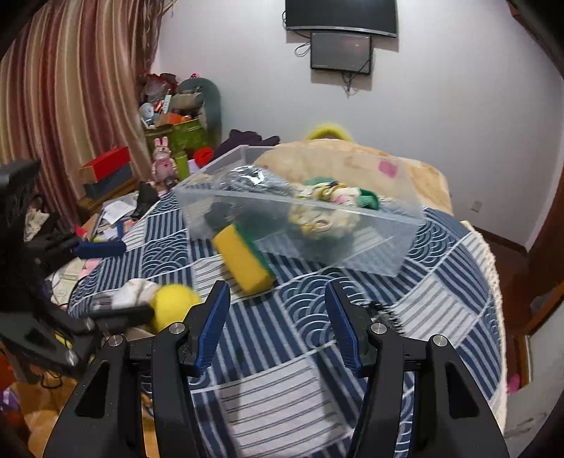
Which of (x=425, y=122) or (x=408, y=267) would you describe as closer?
(x=408, y=267)

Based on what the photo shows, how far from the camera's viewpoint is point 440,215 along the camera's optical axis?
0.239m

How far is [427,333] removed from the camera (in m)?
0.139

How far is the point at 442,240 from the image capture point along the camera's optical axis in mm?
197

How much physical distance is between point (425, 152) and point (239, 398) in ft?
5.347

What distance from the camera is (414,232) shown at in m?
0.155

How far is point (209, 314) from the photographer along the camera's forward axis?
85 mm

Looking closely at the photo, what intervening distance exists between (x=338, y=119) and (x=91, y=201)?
156.6cm

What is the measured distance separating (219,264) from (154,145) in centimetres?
169.0

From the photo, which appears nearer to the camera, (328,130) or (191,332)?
(191,332)

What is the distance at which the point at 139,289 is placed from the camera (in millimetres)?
146

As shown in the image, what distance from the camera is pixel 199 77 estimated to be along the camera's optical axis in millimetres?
1429

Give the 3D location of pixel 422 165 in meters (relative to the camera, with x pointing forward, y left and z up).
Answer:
(0.666, -0.558, 0.260)

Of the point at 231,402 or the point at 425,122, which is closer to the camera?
the point at 231,402

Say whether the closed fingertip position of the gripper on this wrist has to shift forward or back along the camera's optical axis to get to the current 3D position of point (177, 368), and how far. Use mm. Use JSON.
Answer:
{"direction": "back", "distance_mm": 74}

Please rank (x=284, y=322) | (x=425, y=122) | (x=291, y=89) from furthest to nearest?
(x=291, y=89) → (x=425, y=122) → (x=284, y=322)

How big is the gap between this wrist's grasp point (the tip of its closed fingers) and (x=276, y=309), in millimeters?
61

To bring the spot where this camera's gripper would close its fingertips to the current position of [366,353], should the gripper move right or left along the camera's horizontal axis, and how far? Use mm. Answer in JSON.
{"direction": "right", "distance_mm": 31}

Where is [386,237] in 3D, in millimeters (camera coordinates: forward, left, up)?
(169, -94, -3)

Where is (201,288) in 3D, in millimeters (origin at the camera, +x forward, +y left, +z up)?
(209, 76, -56)

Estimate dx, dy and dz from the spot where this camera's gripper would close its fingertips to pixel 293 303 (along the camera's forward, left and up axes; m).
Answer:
(0.056, -0.015, -0.025)

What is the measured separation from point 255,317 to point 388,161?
0.866 ft

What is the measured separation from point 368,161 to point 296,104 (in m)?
1.339

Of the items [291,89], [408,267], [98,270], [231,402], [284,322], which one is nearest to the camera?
[231,402]

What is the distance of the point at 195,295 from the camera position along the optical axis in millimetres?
169

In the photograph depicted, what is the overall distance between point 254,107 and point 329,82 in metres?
0.608

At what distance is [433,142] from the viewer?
3.583 ft
